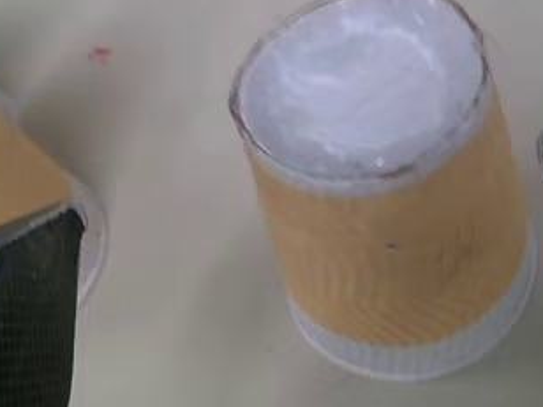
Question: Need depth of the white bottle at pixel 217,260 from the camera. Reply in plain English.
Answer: I don't see a white bottle.

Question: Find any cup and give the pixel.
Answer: 386,192

